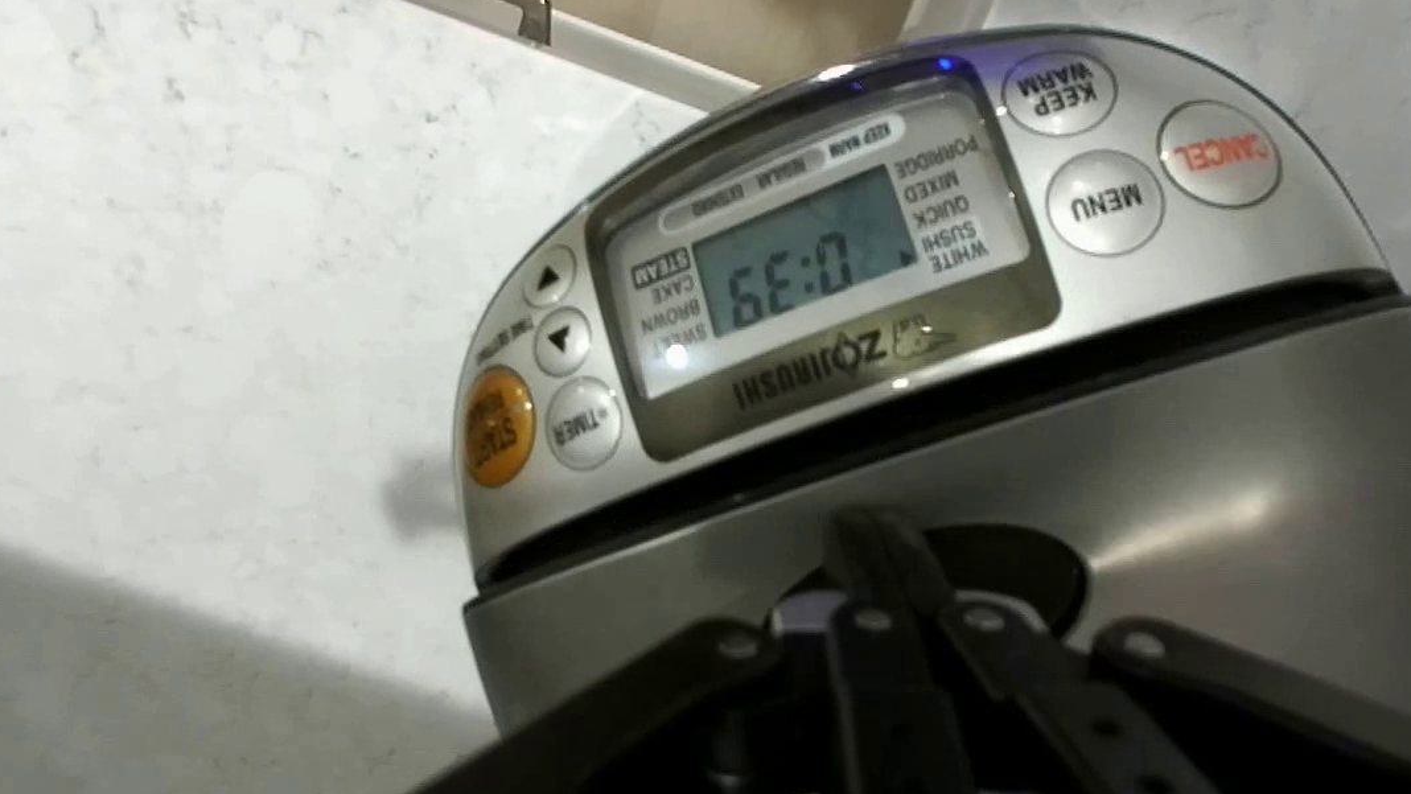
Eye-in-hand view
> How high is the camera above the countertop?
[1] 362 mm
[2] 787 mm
1
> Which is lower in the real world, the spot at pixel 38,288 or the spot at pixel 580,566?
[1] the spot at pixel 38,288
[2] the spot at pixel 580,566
1
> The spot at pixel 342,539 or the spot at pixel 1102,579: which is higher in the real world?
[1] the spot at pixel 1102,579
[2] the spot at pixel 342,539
1
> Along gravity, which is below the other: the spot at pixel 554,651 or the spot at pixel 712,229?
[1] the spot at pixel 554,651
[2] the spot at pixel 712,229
2
